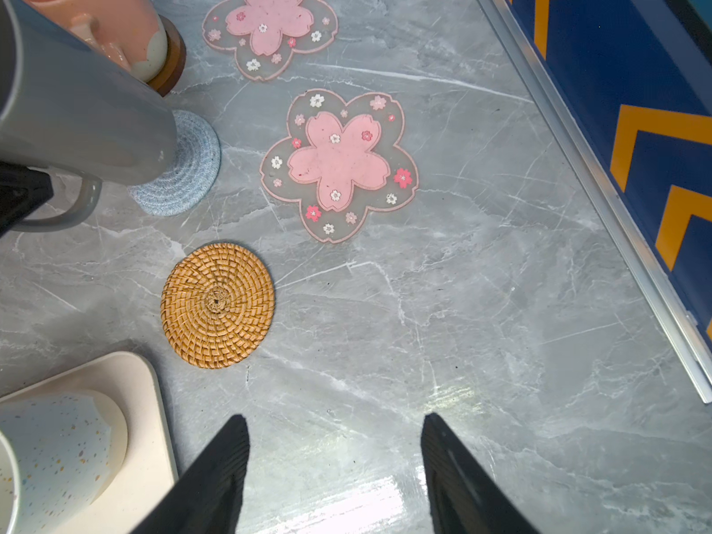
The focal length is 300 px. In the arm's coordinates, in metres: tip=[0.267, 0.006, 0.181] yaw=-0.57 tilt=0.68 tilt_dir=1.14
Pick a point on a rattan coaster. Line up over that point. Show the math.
Rattan coaster: at (218, 290)
Going straight down, the gripper lands at: (353, 363)
Gap right in the image ≈ -0.125 m
Gap up in the image ≈ 0.061 m
Image right, in the arm's axes = (cos(yaw), sin(yaw)) = (cos(-0.57), sin(-0.57)) = (0.842, -0.540)
Image up, in the arm's axes = (-sin(yaw), cos(yaw)) = (0.540, 0.842)
Move = gap right * image right + gap up * image up = -0.125 * (0.842, -0.540) + 0.061 * (0.540, 0.842) = (-0.072, 0.119) m
Goal = tip + move = (0.267, 0.006) + (-0.072, 0.119) = (0.195, 0.125) m
Distance to move = sqrt((-0.072)^2 + 0.119^2) = 0.139 m
Lined up before moving (within 0.02 m)? 0.139 >= 0.02, so no
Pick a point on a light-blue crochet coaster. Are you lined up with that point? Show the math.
Light-blue crochet coaster: at (164, 197)
Going straight down, the gripper lands at: (353, 363)
Gap right in the image ≈ -0.186 m
Gap up in the image ≈ 0.150 m
Image right, in the arm's axes = (cos(yaw), sin(yaw)) = (cos(-0.57), sin(-0.57)) = (0.842, -0.540)
Image up, in the arm's axes = (-sin(yaw), cos(yaw)) = (0.540, 0.842)
Move = gap right * image right + gap up * image up = -0.186 * (0.842, -0.540) + 0.150 * (0.540, 0.842) = (-0.076, 0.227) m
Goal = tip + move = (0.267, 0.006) + (-0.076, 0.227) = (0.191, 0.233) m
Distance to move = sqrt((-0.076)^2 + 0.227^2) = 0.239 m
Lined up (within 0.02 m)? 0.239 >= 0.02, so no
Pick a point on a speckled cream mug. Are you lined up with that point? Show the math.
Speckled cream mug: at (16, 462)
Going straight down, the gripper lands at: (353, 363)
Gap right in the image ≈ -0.194 m
Gap up in the image ≈ -0.042 m
Image right, in the arm's axes = (cos(yaw), sin(yaw)) = (cos(-0.57), sin(-0.57)) = (0.842, -0.540)
Image up, in the arm's axes = (-sin(yaw), cos(yaw)) = (0.540, 0.842)
Move = gap right * image right + gap up * image up = -0.194 * (0.842, -0.540) + (-0.042) * (0.540, 0.842) = (-0.186, 0.069) m
Goal = tip + move = (0.267, 0.006) + (-0.186, 0.069) = (0.081, 0.075) m
Distance to move = sqrt((-0.186)^2 + 0.069^2) = 0.198 m
Lined up (within 0.02 m)? 0.198 >= 0.02, so no
